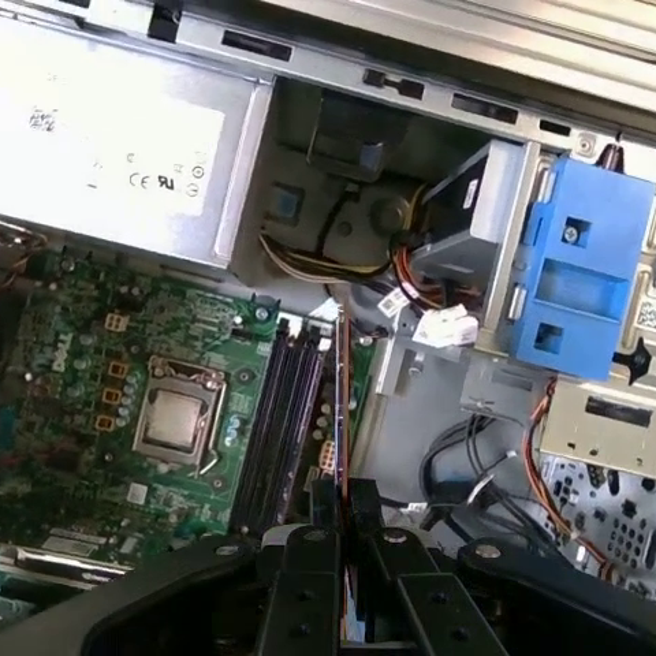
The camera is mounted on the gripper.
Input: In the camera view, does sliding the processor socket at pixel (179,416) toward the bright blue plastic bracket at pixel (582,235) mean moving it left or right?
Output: right
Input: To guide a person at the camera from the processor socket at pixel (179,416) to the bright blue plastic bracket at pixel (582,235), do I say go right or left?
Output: right
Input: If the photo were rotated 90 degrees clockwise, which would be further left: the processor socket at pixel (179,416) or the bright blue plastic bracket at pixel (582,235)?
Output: the processor socket
